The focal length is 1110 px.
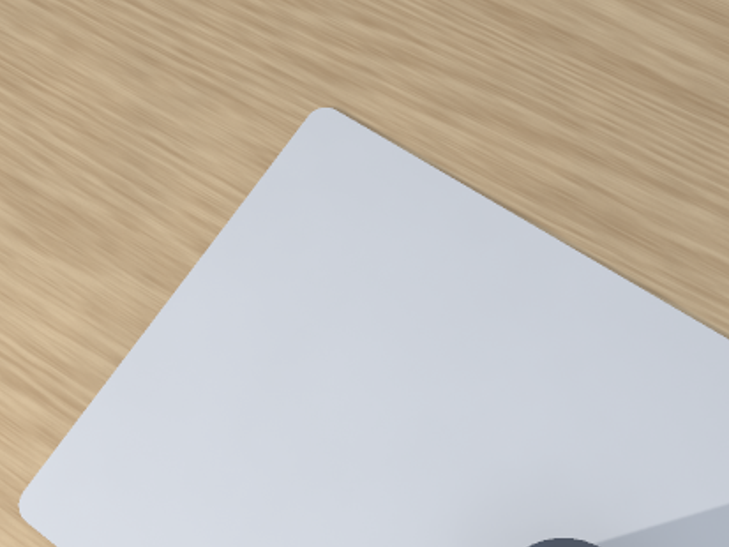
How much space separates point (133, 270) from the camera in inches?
17.70

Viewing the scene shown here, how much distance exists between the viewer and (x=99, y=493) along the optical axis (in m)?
0.420

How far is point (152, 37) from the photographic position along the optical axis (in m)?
0.483

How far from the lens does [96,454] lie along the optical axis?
0.425 metres

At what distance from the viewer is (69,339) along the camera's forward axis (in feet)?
1.456

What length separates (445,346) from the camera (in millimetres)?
419

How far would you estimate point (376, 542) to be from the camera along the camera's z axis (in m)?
0.400

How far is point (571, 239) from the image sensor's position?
428 millimetres
